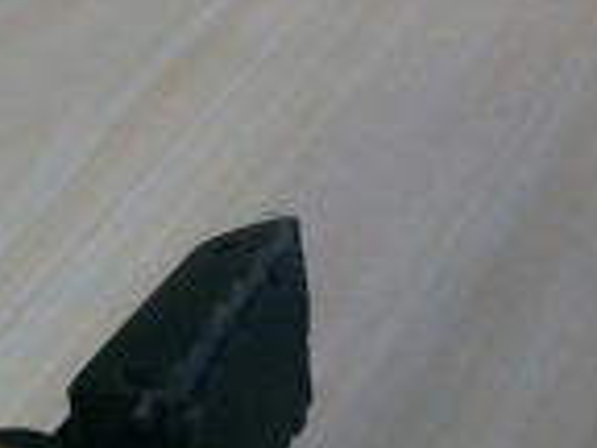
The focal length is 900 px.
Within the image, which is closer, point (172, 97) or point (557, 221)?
point (557, 221)

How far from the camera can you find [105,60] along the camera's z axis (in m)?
0.220

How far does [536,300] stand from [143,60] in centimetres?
10.8

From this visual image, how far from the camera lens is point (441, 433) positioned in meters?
0.152

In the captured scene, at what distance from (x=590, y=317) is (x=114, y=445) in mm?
110

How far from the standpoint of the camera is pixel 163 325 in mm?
83

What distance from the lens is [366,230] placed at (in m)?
0.180

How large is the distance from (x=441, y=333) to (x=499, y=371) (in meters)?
0.013

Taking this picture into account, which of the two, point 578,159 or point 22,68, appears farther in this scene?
point 22,68

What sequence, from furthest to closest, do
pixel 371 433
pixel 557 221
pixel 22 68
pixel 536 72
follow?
pixel 22 68 → pixel 536 72 → pixel 557 221 → pixel 371 433

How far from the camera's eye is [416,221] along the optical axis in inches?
7.06

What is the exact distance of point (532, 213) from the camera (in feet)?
0.580

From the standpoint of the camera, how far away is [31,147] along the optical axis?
20.5 cm

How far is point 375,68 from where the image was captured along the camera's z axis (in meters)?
0.208

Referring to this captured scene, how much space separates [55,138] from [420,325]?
90mm

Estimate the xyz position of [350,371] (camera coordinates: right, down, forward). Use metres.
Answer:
(0.010, 0.026, 0.162)

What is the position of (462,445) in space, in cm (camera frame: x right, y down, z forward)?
(2.7, 3.7, 15.0)

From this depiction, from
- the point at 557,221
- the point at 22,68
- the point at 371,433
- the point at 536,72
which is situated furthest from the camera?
the point at 22,68

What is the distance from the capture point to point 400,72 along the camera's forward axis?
206 mm

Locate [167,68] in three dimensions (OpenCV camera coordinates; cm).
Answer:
(-2.8, -3.5, 21.5)

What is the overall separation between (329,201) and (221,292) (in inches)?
3.96

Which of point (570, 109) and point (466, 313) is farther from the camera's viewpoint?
point (570, 109)

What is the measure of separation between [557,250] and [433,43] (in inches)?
2.56
